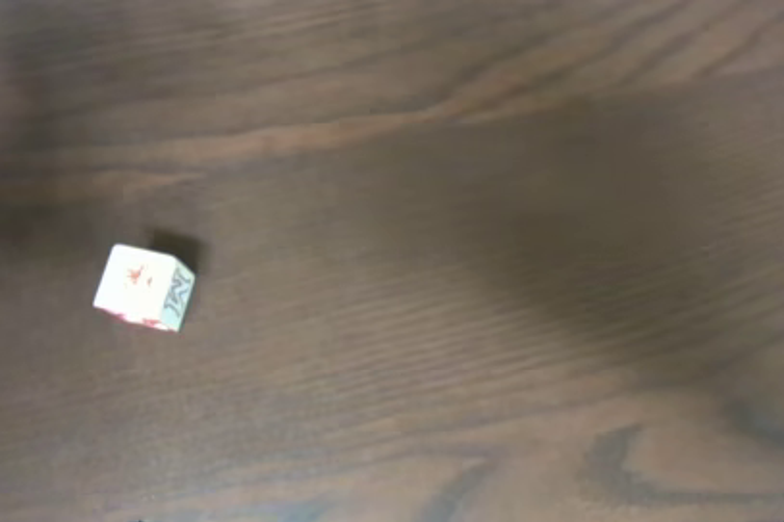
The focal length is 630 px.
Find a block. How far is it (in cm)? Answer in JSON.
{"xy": [143, 295], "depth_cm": 28.3}
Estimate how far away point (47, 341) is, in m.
0.304
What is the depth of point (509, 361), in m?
0.319
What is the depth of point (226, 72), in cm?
34.0
